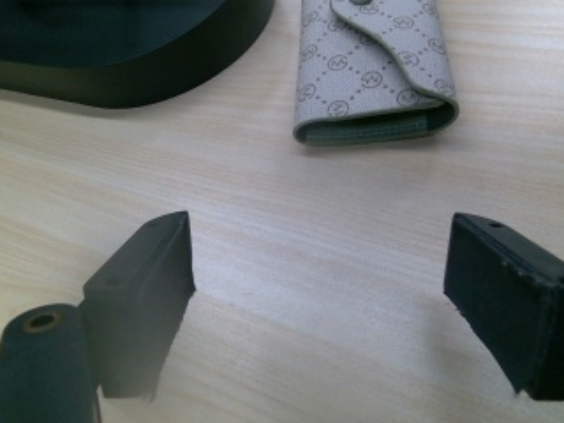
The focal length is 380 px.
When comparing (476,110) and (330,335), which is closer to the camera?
(330,335)

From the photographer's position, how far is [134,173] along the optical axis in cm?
18.9

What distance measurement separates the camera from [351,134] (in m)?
0.162

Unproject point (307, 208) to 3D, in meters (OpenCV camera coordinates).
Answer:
(0.010, -0.001, 0.156)

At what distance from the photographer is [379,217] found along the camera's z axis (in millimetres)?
147

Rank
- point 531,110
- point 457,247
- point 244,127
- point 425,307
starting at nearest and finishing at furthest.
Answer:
point 457,247, point 425,307, point 531,110, point 244,127

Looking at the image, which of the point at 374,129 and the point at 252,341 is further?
the point at 374,129

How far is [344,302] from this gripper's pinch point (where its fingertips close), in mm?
36

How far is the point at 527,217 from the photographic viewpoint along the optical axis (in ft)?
0.437

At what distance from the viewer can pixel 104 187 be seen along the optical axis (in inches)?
7.43

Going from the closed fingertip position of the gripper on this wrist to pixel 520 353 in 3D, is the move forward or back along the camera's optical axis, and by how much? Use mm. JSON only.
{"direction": "back", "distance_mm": 41}

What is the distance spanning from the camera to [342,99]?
0.506 feet

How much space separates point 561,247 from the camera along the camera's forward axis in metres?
0.126

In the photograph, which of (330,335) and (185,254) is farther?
(330,335)

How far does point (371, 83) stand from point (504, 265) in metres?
0.101

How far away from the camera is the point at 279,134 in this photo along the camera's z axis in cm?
17.9

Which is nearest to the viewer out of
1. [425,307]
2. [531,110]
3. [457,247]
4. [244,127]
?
[457,247]

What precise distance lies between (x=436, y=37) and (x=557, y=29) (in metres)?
0.065

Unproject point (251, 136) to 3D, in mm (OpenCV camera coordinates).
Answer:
(-15, -36, 183)

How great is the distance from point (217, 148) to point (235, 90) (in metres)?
0.038

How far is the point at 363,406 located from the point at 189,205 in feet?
0.348

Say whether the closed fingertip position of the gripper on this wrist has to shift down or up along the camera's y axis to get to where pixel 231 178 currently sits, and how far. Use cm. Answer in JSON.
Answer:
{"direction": "up", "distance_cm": 2.1}

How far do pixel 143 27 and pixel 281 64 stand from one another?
0.358 feet

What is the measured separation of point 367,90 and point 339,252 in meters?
0.066

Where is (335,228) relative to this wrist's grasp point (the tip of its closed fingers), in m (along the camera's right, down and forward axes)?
(0.011, 0.000, 0.037)

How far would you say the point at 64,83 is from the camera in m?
0.212

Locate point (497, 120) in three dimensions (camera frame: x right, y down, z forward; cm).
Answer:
(8.8, -3.7, 15.5)
